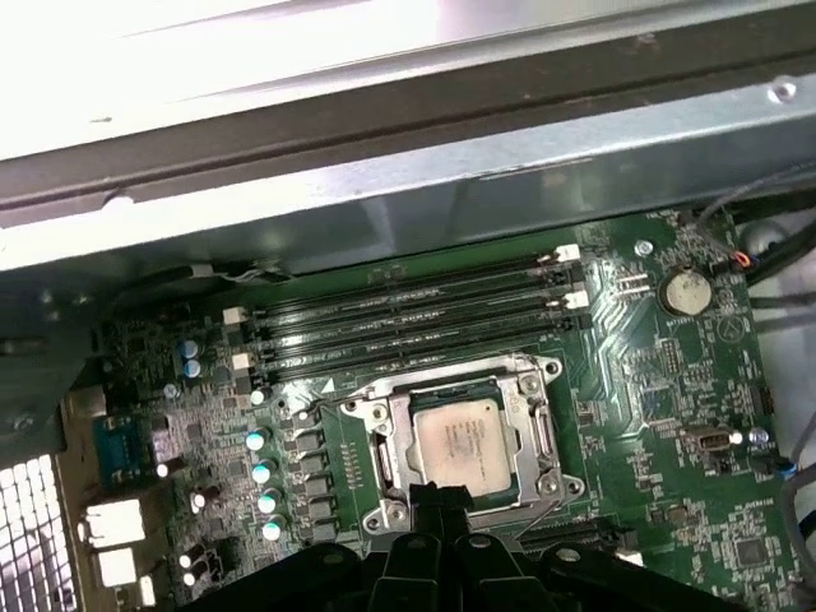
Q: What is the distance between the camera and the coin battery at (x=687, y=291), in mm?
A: Roughly 225mm from the viewpoint.
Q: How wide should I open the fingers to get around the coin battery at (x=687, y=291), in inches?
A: Something like 0.9in.
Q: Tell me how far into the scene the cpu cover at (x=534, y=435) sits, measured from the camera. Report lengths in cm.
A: It's 22.5cm away.
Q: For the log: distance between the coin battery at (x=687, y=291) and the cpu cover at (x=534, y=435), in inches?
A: ~3.7in
